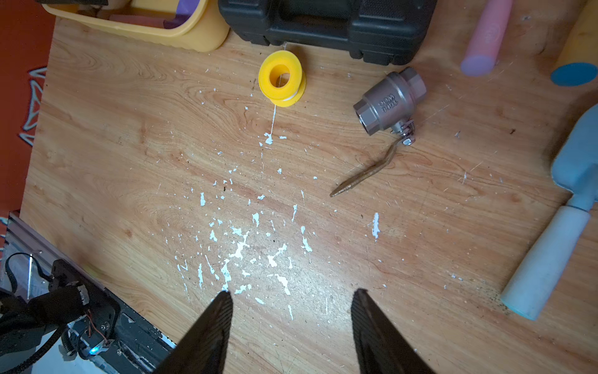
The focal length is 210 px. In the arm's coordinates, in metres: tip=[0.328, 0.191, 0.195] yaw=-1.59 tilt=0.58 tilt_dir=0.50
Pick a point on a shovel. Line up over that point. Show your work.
Shovel: at (532, 283)
Spot straight below the gripper: (338, 230)
Offset right in the picture ≈ 0.176 m
Offset up in the picture ≈ -0.032 m
Picture right, in the arm's axes = (cos(yaw), sin(yaw)) = (cos(-1.59), sin(-1.59)) = (-0.019, -1.000)
Picture up, in the arm's axes = (-sin(yaw), cos(yaw)) = (1.000, -0.019)
Move = offset right × picture right + offset up × picture up = 0.176 × (-0.019, -1.000) + (-0.032) × (1.000, -0.019) = (-0.035, -0.175) m
New position = tip + move = (0.328, 0.191) + (-0.035, -0.175) = (0.293, 0.016) m
Length of the move = √((-0.035)² + (-0.175)²) = 0.178 m
Lined up to begin with (within 0.02 m)? 0.178 ≥ 0.02, so no
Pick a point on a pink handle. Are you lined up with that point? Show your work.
Pink handle: at (478, 63)
Spot straight below the gripper: (338, 230)
Offset right in the picture ≈ 0.132 m
Offset up in the picture ≈ 0.157 m
Picture right, in the arm's axes = (cos(yaw), sin(yaw)) = (cos(-1.59), sin(-1.59)) = (-0.019, -1.000)
Picture up, in the arm's axes = (-sin(yaw), cos(yaw)) = (1.000, -0.019)
Move = offset right × picture right + offset up × picture up = 0.132 × (-0.019, -1.000) + 0.157 × (1.000, -0.019) = (0.154, -0.135) m
New position = tip + move = (0.328, 0.191) + (0.154, -0.135) = (0.482, 0.056) m
Length of the move = √(0.154² + (-0.135)²) = 0.205 m
Lined up (within 0.02 m)? 0.205 ≥ 0.02, so no
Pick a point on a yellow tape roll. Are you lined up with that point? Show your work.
Yellow tape roll: at (281, 64)
Spot straight below the gripper: (338, 230)
Offset right in the picture ≈ -0.067 m
Offset up in the picture ≈ 0.195 m
Picture right, in the arm's axes = (cos(yaw), sin(yaw)) = (cos(-1.59), sin(-1.59)) = (-0.019, -1.000)
Picture up, in the arm's axes = (-sin(yaw), cos(yaw)) = (1.000, -0.019)
Move = offset right × picture right + offset up × picture up = -0.067 × (-0.019, -1.000) + 0.195 × (1.000, -0.019) = (0.196, 0.063) m
New position = tip + move = (0.328, 0.191) + (0.196, 0.063) = (0.524, 0.254) m
Length of the move = √(0.196² + 0.063²) = 0.206 m
Lined up (within 0.02 m)? 0.206 ≥ 0.02, so no
